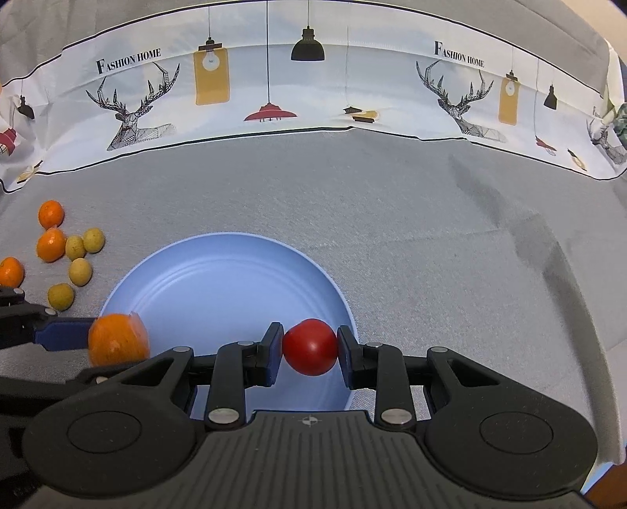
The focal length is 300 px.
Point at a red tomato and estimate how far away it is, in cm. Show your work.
Position in the image: (310, 347)
Endpoints: (310, 318), (310, 376)
Apparent size = 376 - 318 = 58 px
Actual size ≈ 2.8 cm
Depth = focal length * actual size / apparent size = 300 * 2.8 / 58 = 14.5 cm
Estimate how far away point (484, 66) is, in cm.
42.5
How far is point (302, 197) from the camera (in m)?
0.31
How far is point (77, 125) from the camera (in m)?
0.39
